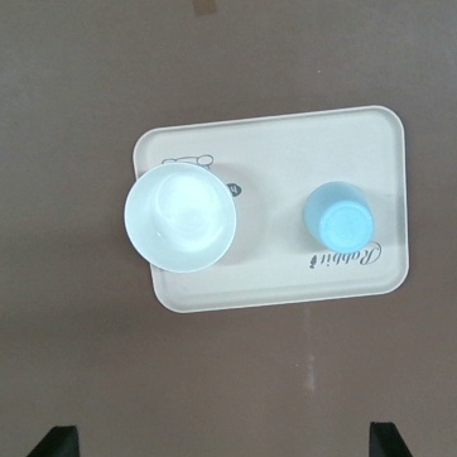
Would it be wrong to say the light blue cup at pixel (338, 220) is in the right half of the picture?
no

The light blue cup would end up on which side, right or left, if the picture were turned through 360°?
right

